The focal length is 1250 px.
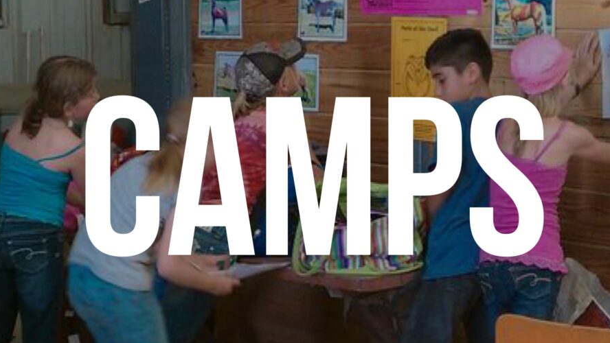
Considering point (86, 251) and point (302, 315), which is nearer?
point (86, 251)

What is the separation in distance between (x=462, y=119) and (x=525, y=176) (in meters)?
0.29

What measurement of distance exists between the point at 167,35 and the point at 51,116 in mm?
1125

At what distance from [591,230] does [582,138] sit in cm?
47

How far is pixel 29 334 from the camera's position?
14.6 feet

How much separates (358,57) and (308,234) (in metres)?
0.99

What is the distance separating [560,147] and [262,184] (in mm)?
1032

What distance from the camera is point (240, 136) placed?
167 inches

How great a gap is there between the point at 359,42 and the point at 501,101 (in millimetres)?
833

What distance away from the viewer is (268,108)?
428 centimetres

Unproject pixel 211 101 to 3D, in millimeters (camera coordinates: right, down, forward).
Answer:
(-327, -243, 4360)

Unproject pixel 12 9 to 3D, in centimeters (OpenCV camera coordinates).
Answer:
(-148, -82, 632)

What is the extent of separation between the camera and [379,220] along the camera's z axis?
3829mm

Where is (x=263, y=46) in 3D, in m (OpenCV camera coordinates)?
(-0.15, -0.44, 4.38)

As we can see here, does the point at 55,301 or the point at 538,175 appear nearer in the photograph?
the point at 538,175

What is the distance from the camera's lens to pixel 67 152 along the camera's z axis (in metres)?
4.26

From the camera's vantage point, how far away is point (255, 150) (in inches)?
166

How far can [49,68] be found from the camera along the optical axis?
169 inches

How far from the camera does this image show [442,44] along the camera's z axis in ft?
12.8

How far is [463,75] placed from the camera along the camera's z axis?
3899 millimetres

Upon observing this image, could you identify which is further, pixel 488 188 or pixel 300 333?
pixel 300 333
